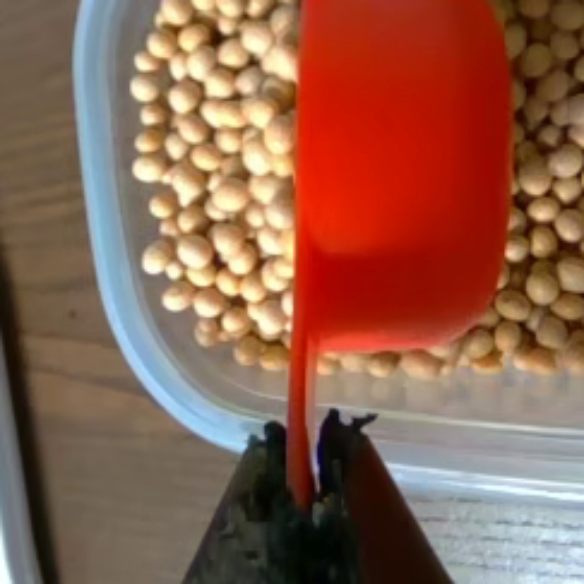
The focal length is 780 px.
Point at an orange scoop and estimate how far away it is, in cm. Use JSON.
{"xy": [402, 152], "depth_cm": 10.1}
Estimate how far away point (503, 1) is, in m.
0.142
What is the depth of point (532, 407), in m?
0.134
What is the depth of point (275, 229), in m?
0.161
